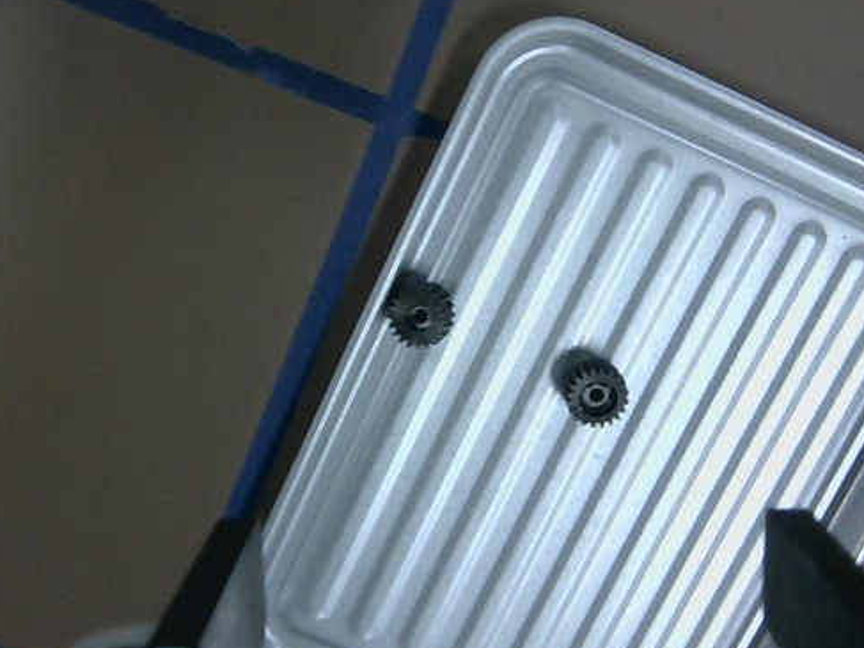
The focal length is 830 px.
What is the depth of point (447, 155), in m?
0.271
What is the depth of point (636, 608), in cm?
31.1
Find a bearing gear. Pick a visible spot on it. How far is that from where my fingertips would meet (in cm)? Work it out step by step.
Where the fingertips would meet: at (507, 531), depth ~ 16.0 cm
Bearing gear: at (417, 309), depth ~ 28.0 cm
Ahead = object depth - fingertip depth = 28.0 - 16.0 = 12.0 cm
Right of the fingertips ~ -2.2 cm
Down from the fingertips ~ -3.2 cm
Total distance = sqrt(ahead**2 + right**2 + down**2) = sqrt(12.0**2 + (-2.2)**2 + (-3.2)**2) = 12.6 cm
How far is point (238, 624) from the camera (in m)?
0.129
